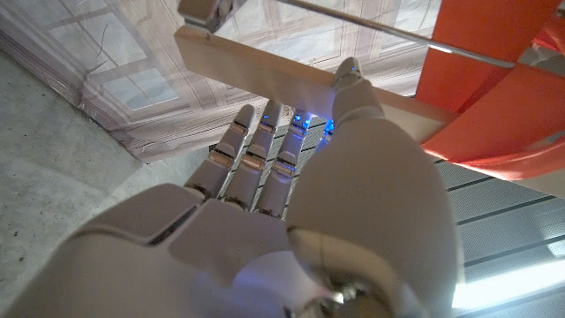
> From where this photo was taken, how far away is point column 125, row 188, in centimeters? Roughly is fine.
79cm
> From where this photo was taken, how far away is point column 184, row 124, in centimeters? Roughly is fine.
76cm
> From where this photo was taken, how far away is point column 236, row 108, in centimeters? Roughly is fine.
74cm
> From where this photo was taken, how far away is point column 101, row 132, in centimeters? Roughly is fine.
74cm
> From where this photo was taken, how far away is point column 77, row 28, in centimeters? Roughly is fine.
47cm
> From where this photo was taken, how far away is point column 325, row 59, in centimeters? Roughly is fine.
65cm
